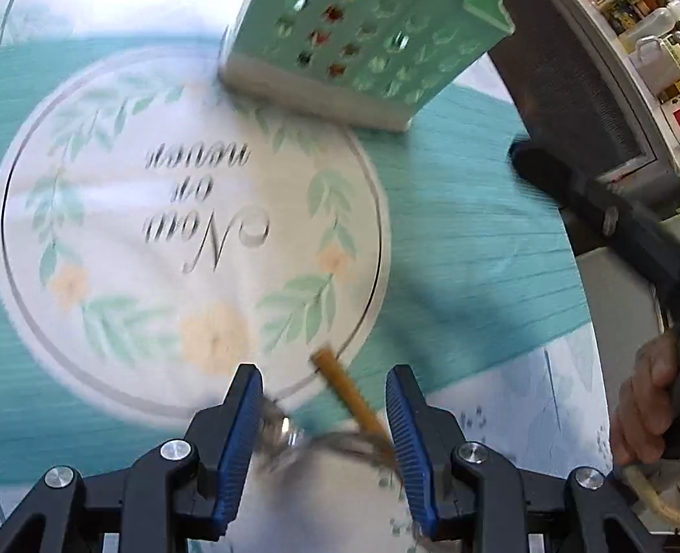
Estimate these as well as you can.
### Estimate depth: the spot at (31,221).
13.6 cm

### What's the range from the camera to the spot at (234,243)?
18.2 cm

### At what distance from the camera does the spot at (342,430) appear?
18.1 cm

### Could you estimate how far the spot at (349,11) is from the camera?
15.5 cm

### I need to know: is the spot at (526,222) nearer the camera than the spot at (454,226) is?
no

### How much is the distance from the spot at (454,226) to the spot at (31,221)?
24.6 cm

